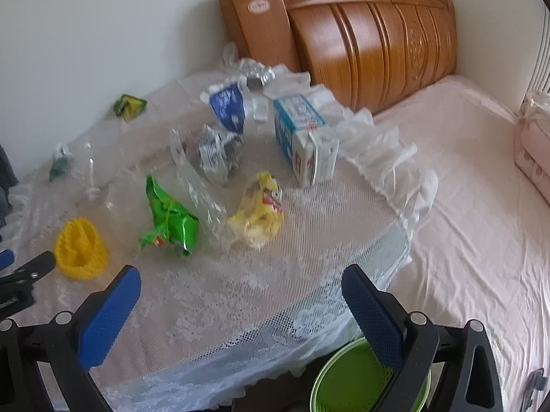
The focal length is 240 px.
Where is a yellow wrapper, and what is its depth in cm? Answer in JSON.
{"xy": [261, 210], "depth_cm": 22.6}
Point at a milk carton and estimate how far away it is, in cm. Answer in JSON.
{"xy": [304, 137], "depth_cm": 23.6}
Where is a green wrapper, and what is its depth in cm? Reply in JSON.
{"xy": [168, 218], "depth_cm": 23.0}
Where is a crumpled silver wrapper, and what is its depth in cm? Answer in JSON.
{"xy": [217, 151], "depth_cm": 27.8}
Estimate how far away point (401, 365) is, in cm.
4.6
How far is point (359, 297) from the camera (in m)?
0.089
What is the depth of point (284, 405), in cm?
68.4
